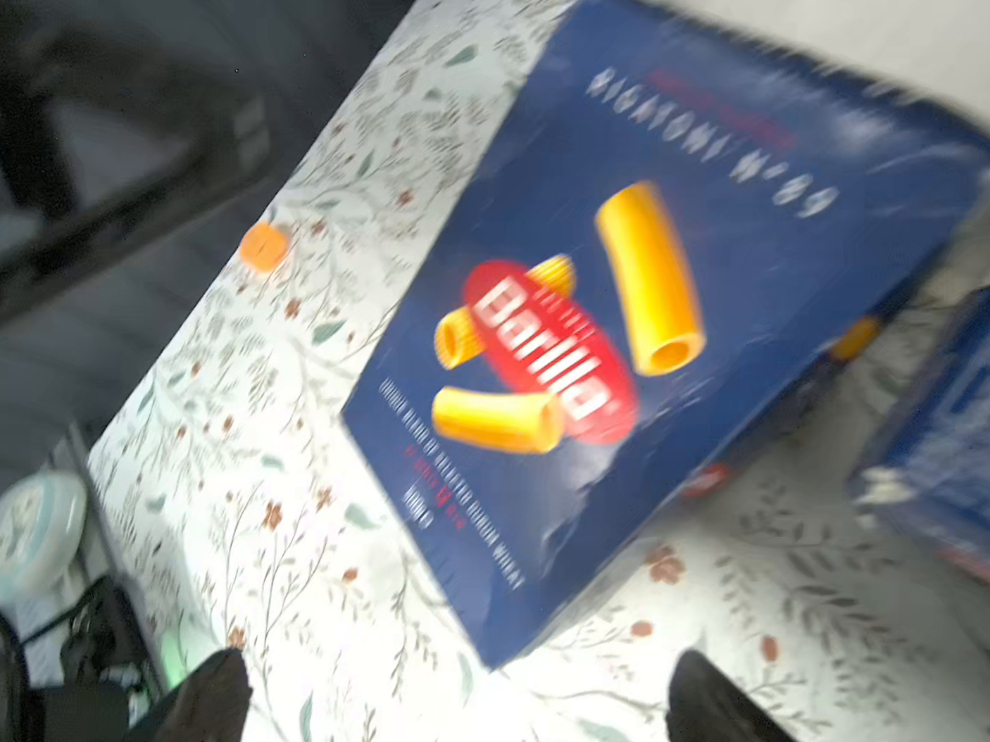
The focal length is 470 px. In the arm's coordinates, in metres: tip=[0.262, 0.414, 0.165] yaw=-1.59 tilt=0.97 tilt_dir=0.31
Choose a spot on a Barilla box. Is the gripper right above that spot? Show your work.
Barilla box: pixel (709, 196)
Where the gripper would land: (602, 661)
Error right in the picture ≈ 0.066 m
Error up in the picture ≈ 0.114 m
Picture right, in the arm's axes = (cos(yaw), sin(yaw)) = (cos(-1.59), sin(-1.59)) = (-0.019, -1.000)
Picture up, in the arm's axes = (-sin(yaw), cos(yaw)) = (1.000, -0.019)
Move = error right × picture right + error up × picture up = 0.066 × (-0.019, -1.000) + 0.114 × (1.000, -0.019) = (0.113, -0.068) m
New position = tip + move = (0.262, 0.414) + (0.113, -0.068) = (0.375, 0.346) m
Length of the move = √(0.113² + (-0.068)²) = 0.132 m
Lined up (within 0.02 m)? 0.132 ≥ 0.02, so no
